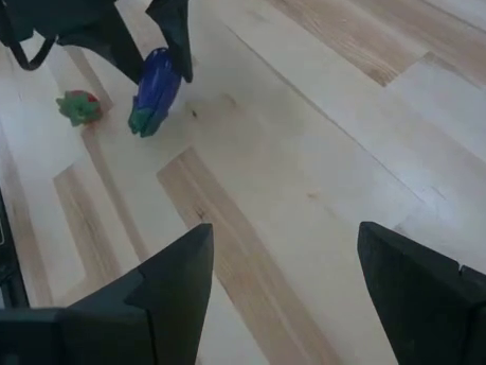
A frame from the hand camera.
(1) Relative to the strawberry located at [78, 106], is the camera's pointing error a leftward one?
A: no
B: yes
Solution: A
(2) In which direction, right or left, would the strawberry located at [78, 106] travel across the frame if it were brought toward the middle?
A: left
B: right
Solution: B
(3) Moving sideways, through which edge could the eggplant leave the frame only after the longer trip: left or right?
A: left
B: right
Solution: B
